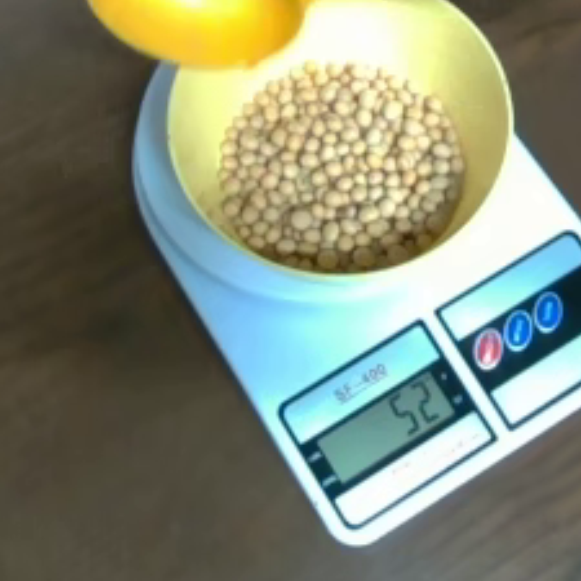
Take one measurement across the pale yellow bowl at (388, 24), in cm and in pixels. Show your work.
Actual span: about 11.9 cm
Edges: (203, 216), (500, 64)
Apparent span = sqrt((500 - 203)^2 + (216 - 64)^2) = 334 px
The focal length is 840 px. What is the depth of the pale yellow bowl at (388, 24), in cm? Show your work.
Distance from the camera = focal length * actual span / apparent span = 840 * 11.9 / 334 = 29.9 cm
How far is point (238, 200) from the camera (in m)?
0.319
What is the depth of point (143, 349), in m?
0.352
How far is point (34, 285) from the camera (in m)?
0.361
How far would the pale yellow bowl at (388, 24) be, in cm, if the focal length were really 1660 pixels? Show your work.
Distance from the camera = focal length * actual span / apparent span = 1660 * 11.9 / 334 = 59.1 cm
